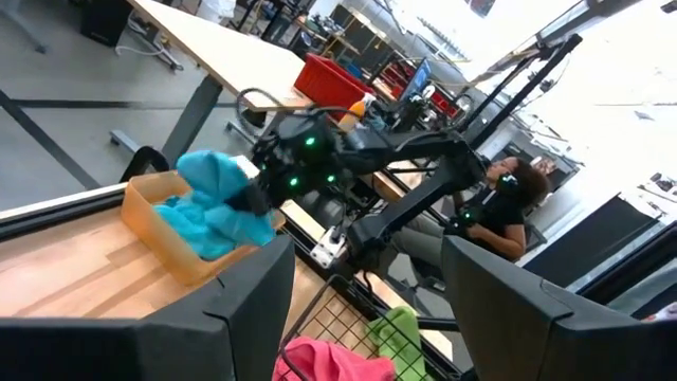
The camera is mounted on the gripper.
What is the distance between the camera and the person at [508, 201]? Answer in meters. 1.72 m
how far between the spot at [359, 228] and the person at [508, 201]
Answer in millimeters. 1268 mm
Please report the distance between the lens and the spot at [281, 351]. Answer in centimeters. 47 cm
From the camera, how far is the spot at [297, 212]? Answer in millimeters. 884 mm
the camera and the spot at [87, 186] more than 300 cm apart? nope
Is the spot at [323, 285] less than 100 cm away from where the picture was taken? yep
